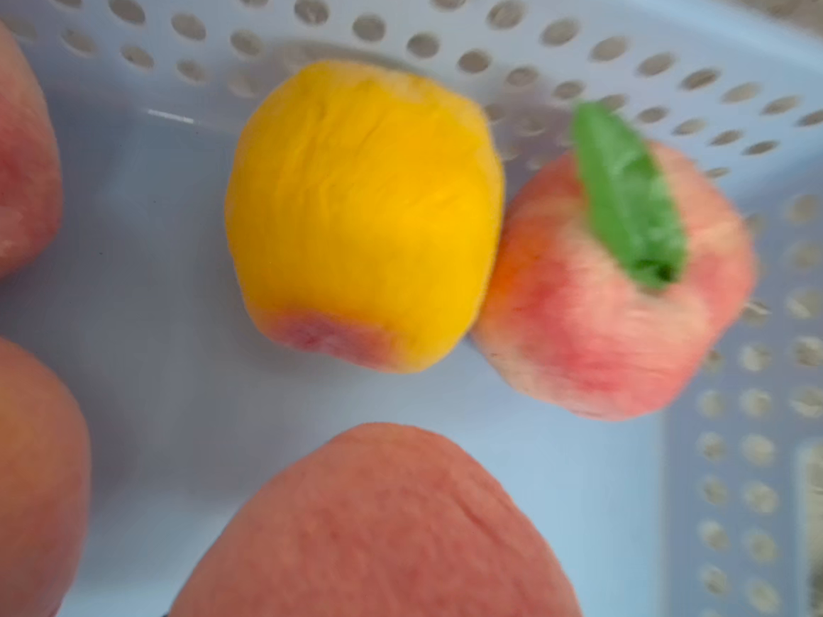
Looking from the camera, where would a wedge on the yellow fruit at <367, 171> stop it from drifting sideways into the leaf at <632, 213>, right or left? Right
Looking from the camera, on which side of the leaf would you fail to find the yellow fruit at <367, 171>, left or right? Right
